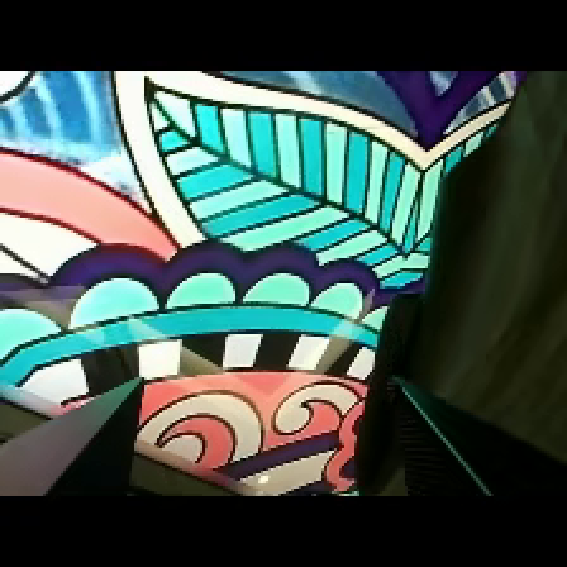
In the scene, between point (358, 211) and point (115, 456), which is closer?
point (115, 456)

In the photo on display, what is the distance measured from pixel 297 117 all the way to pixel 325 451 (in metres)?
0.149

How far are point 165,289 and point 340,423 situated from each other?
4.36 inches

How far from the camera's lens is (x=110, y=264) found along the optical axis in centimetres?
18.3

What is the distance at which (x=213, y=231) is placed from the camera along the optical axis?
192 millimetres

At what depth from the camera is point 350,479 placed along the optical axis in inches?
11.19

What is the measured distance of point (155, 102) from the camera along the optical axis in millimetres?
166

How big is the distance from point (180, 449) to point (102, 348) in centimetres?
5.9

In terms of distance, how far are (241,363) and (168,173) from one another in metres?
0.078

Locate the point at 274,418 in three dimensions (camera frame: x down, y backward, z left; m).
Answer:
(0.051, -0.245, -0.004)

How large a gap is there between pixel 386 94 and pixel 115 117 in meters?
0.086

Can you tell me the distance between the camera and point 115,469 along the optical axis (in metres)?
0.131

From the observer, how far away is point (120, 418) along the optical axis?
5.03 inches

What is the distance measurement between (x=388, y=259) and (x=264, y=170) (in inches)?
2.59

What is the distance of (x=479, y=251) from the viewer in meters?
0.231

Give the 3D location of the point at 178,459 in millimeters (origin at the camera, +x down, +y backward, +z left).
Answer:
(64, -233, 33)

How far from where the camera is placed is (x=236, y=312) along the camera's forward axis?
21.1cm

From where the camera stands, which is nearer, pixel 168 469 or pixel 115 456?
pixel 115 456

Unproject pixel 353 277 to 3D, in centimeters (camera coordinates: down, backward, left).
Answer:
(-0.6, -22.5, -3.3)

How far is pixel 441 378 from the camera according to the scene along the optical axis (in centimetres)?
25.6

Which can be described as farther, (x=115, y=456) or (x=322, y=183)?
(x=322, y=183)
